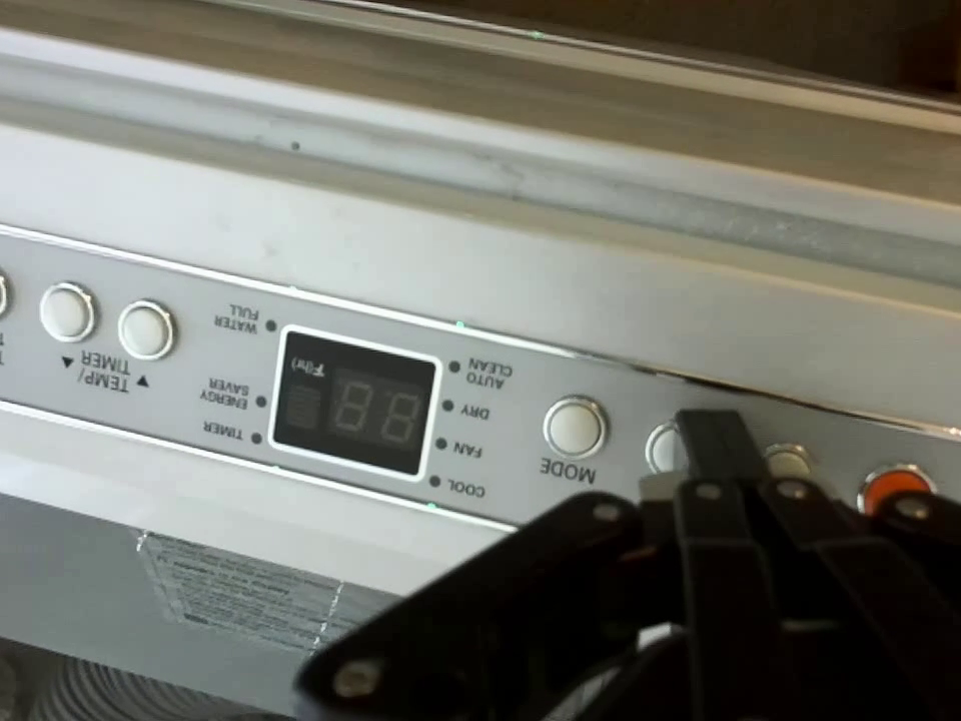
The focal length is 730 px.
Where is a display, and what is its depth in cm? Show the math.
Position in the image: (356, 387)
Opposite edges: (276, 385), (430, 420)
Span in pixels = √((430 - 276)² + (420 - 385)²) = 158 px
True span ≈ 4.2 cm
Depth = focal length × true span / span in pixels = 730 × 4.2 / 158 = 19.4 cm
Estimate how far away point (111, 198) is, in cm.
18.8
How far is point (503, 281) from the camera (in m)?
0.18
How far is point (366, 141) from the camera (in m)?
0.19
